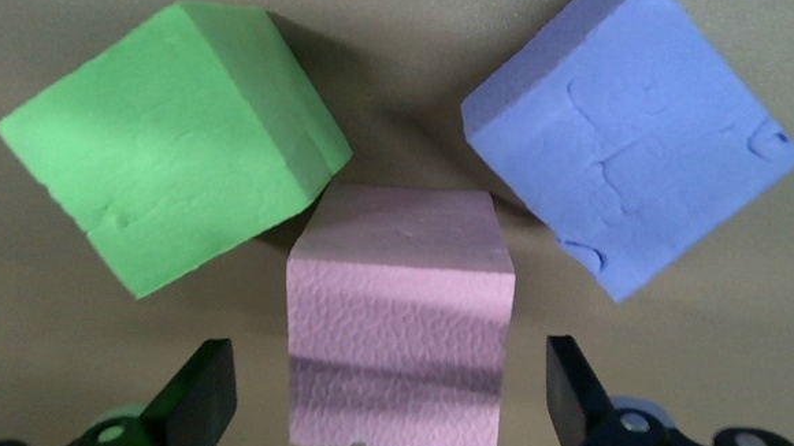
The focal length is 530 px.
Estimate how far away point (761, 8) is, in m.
0.174
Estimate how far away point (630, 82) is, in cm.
12.5
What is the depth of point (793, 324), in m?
0.202
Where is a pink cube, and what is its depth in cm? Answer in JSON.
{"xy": [399, 301], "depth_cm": 13.5}
